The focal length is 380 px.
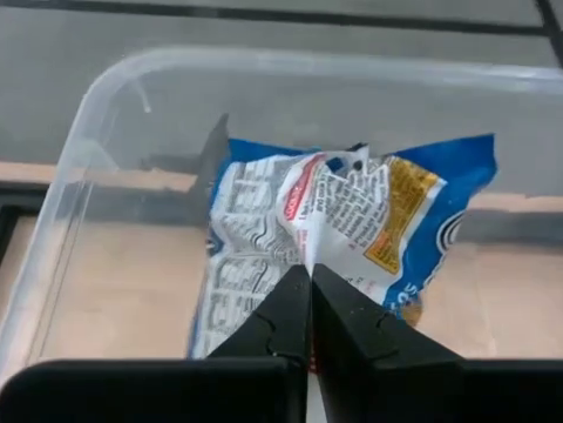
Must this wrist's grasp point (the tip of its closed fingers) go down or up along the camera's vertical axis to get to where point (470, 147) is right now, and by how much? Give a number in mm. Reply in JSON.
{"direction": "up", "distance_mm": 41}

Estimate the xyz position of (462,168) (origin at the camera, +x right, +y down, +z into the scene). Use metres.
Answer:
(0.060, -0.014, 0.126)

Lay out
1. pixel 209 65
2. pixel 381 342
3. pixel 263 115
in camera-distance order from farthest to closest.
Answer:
pixel 263 115
pixel 209 65
pixel 381 342

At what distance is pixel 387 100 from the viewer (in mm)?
172

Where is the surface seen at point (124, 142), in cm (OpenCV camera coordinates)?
(-7.1, -3.1, 17.2)

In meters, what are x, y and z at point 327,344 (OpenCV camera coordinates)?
(0.010, 0.029, 0.081)

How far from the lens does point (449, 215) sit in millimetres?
124

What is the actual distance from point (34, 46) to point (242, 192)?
6.162 ft

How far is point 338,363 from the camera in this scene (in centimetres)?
7.4

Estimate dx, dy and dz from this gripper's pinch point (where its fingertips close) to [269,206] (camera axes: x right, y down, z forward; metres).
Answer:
(-0.013, -0.022, 0.015)

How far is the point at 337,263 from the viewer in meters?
0.117

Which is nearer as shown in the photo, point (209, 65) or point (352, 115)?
point (209, 65)

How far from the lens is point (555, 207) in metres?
0.303

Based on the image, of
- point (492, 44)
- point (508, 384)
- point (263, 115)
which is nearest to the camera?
point (508, 384)

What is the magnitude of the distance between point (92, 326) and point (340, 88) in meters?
0.216

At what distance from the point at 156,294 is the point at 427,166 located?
203 millimetres

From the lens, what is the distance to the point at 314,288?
0.294 feet

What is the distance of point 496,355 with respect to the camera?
9.96 inches

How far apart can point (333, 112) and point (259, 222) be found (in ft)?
0.268

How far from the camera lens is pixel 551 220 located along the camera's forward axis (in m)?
0.299

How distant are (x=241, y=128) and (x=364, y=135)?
0.062 meters

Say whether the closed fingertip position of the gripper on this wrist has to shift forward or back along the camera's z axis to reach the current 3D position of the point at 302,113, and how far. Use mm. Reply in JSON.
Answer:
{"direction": "forward", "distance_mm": 71}

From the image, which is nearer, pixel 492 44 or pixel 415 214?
pixel 415 214

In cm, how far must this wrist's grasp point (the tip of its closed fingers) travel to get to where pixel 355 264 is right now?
1.7

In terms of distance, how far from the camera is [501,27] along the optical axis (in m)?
1.750
